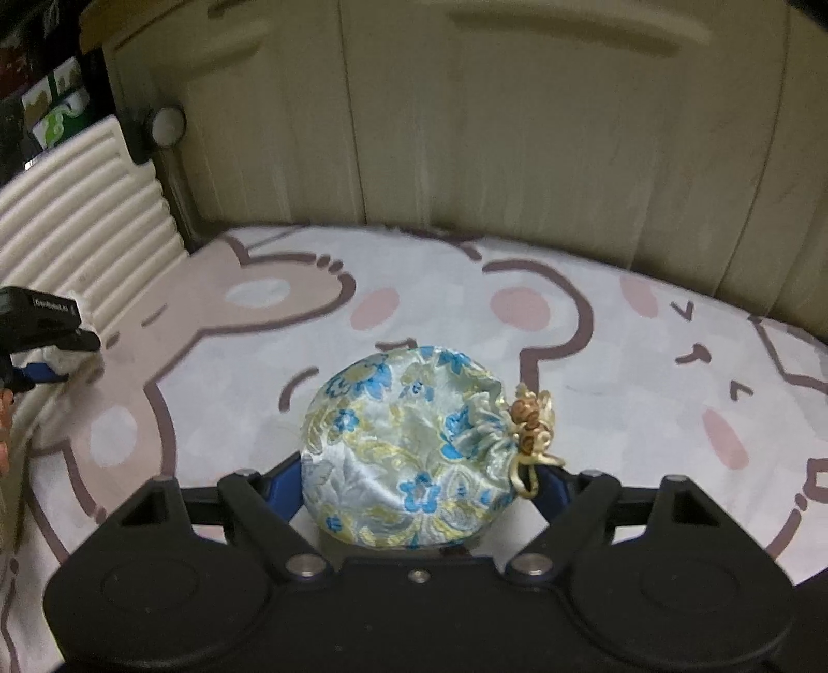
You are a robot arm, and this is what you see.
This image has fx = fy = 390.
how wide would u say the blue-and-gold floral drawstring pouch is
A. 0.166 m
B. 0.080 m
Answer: B.
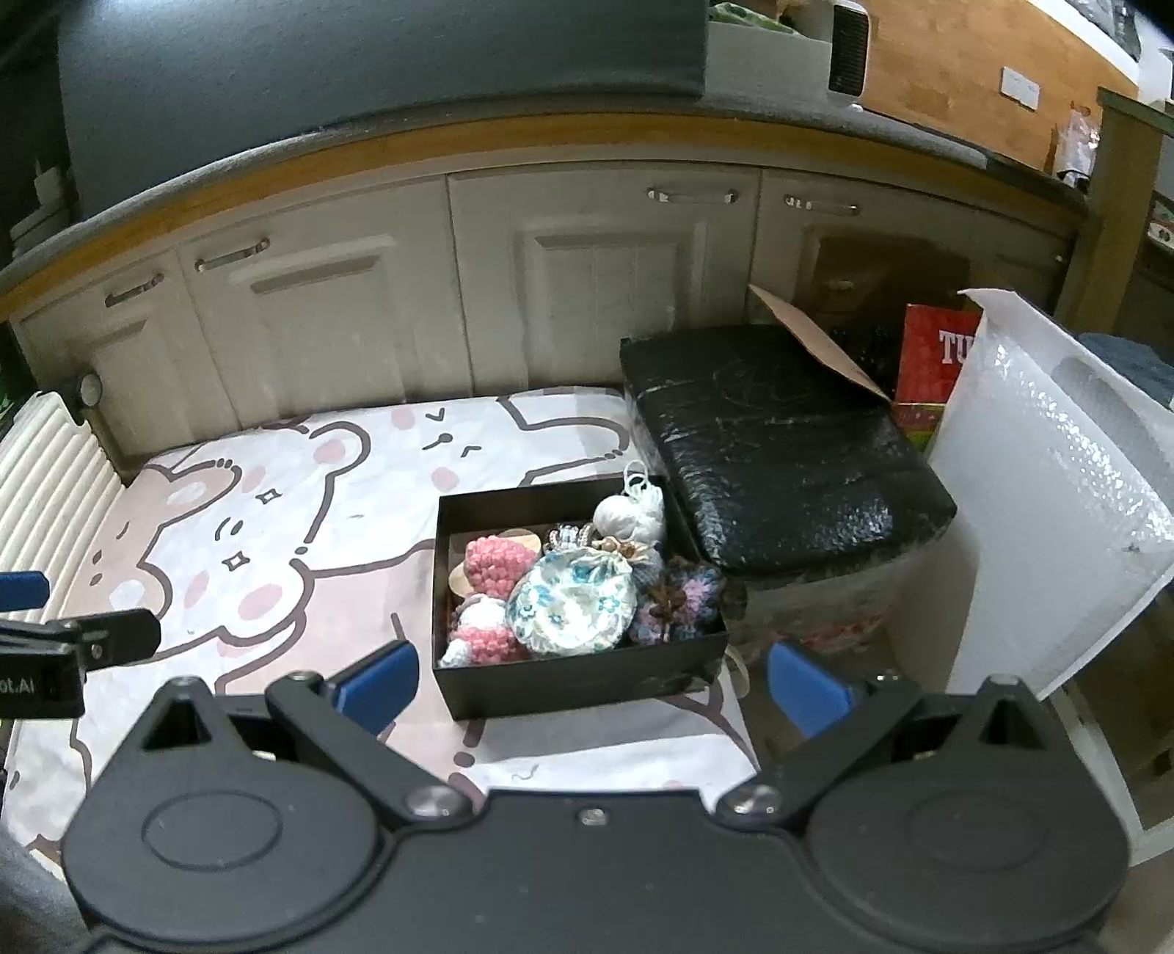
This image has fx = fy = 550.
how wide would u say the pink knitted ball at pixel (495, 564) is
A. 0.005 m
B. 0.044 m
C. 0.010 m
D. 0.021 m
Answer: B.
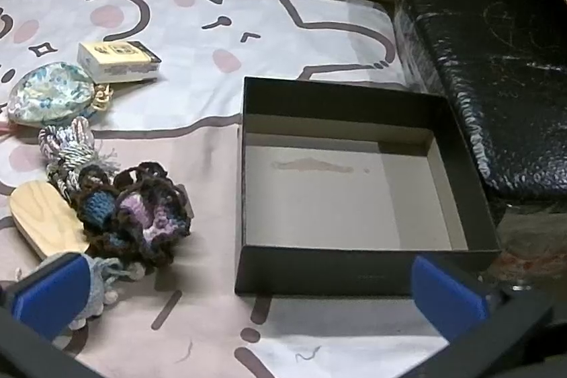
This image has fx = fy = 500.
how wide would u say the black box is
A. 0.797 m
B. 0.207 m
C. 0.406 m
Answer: B.
